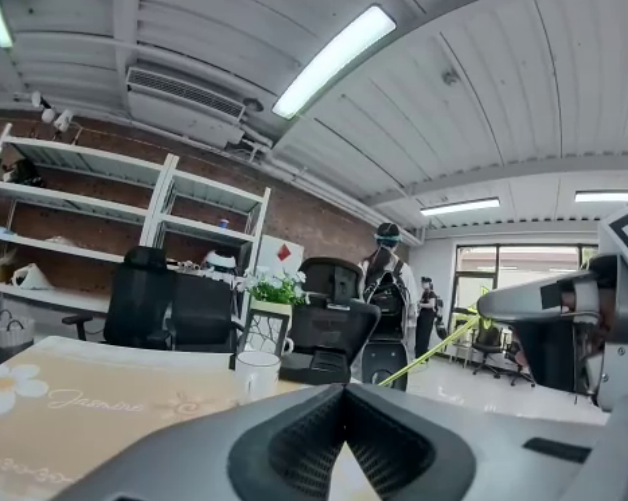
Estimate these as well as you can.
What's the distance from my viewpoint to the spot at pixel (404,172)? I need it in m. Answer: 2.70
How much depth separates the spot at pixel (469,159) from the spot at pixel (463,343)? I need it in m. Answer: 0.91
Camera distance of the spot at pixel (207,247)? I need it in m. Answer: 2.26
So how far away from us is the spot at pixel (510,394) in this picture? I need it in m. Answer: 1.47
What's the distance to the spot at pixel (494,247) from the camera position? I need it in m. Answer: 3.24
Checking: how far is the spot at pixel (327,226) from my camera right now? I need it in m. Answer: 3.36
